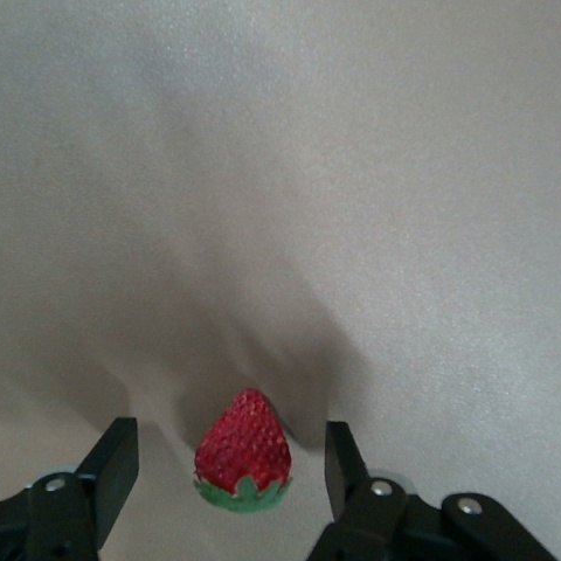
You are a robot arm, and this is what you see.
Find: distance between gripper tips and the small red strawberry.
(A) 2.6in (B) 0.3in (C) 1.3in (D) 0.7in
C

